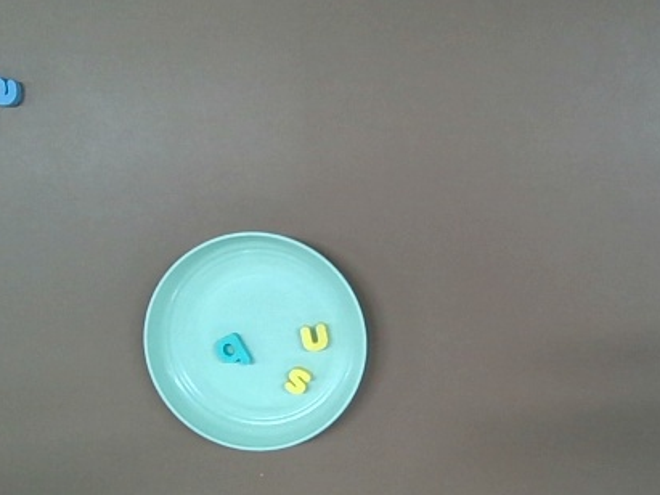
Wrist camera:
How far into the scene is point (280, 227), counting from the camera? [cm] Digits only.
57.0
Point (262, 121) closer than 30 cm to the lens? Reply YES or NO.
NO
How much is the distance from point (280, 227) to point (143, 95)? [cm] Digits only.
16.5
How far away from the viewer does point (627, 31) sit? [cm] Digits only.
52.8
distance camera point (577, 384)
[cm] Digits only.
55.2
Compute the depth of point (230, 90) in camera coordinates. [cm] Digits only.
56.6
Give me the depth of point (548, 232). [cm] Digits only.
54.6
